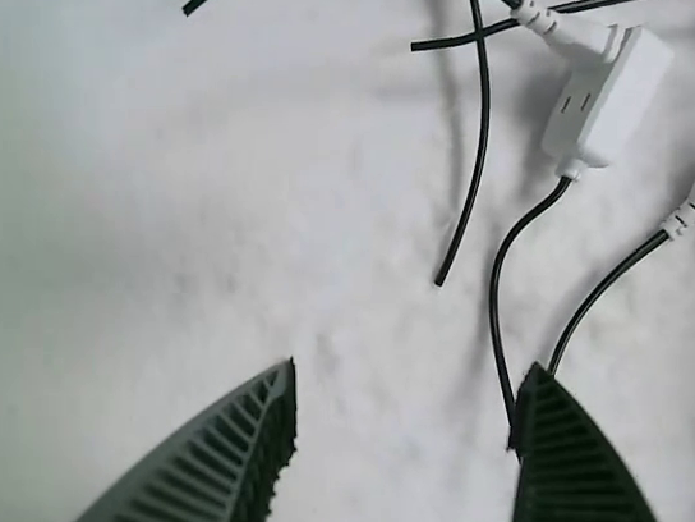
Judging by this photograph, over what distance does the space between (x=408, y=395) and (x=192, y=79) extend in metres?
0.149

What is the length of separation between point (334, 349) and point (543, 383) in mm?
120

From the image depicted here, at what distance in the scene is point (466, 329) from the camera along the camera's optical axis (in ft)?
0.748

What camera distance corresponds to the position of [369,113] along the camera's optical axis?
0.222 metres

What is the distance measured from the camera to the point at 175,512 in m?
0.084

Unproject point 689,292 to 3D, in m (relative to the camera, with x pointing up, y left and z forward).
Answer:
(-0.012, -0.128, 0.226)

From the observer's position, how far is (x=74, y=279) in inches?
9.07

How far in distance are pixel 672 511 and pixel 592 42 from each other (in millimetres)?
180

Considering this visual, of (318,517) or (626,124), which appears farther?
(318,517)

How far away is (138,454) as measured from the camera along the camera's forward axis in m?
0.234

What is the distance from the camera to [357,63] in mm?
221

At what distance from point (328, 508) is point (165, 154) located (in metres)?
0.155

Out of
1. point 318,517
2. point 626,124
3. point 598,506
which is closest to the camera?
point 598,506

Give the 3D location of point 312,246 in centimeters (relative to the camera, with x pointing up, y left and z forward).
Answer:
(0.6, 1.4, 22.7)

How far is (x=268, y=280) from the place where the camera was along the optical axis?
0.750ft

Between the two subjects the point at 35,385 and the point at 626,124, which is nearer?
the point at 626,124

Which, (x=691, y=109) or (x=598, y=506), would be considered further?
(x=691, y=109)

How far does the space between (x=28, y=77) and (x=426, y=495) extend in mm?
228

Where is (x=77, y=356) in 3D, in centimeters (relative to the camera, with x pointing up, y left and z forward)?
(-3.9, 11.0, 23.2)

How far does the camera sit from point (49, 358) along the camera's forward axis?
232mm

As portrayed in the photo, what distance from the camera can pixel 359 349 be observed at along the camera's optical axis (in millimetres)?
229

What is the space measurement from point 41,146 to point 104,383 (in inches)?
3.86

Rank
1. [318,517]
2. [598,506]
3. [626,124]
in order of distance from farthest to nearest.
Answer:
[318,517] → [626,124] → [598,506]
